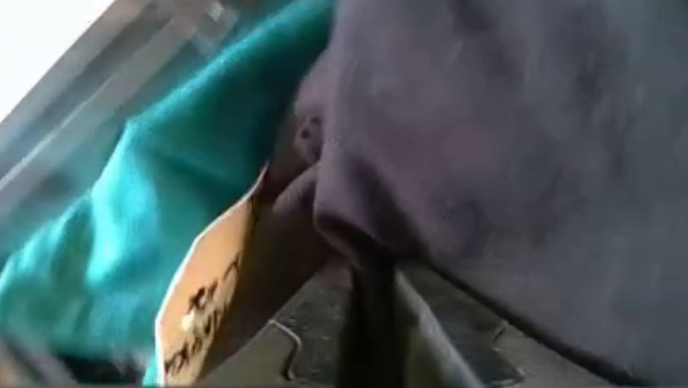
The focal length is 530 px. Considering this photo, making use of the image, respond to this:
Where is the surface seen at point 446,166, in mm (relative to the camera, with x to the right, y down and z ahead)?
(20, -5, 105)

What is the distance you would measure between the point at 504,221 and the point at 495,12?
1.60 inches

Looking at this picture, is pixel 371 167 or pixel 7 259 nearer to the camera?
pixel 371 167

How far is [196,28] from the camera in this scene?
12.0 cm

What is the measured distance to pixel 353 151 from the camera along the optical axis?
106mm

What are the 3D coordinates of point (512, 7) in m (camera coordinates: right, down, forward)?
(0.032, -0.036, 0.102)

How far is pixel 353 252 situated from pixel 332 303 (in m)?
0.024

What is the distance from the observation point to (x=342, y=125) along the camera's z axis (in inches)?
4.19

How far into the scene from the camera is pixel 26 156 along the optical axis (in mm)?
147

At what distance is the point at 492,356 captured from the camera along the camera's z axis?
0.066 metres

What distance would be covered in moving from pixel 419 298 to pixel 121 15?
9.6 cm

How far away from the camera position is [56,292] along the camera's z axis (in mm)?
136

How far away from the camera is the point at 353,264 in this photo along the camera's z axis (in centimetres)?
10.2

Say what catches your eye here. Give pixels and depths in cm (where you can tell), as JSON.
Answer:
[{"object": "dark cloth", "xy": [350, 243], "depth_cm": 10.5}, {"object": "black towel", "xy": [571, 107]}, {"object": "teal towel", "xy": [131, 238], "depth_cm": 12.1}]

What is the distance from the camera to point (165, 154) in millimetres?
118

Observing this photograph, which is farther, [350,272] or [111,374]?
[111,374]

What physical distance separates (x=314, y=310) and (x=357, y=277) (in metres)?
0.025

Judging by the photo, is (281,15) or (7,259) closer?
(281,15)
